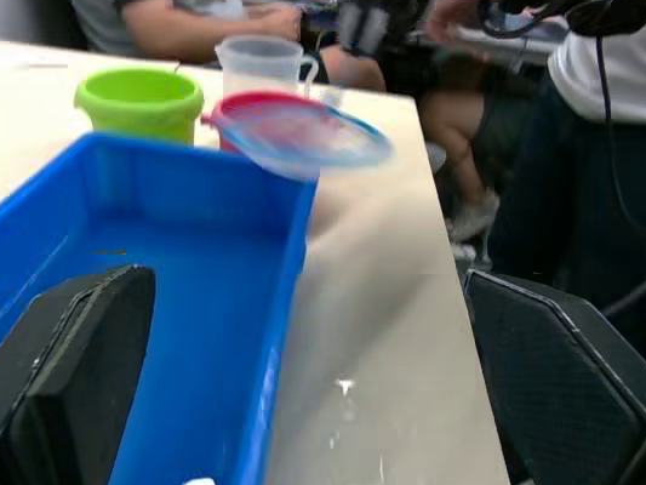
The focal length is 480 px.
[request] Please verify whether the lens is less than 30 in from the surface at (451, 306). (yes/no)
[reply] yes
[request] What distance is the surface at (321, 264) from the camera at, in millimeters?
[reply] It's roughly 418 mm from the lens.
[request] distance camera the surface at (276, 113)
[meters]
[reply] Approximately 0.428 m.
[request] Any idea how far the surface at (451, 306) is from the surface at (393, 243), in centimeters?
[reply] Approximately 9.2 cm.
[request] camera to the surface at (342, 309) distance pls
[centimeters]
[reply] 37.5 cm or so.
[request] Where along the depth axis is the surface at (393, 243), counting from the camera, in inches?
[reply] 18.2 in or so.
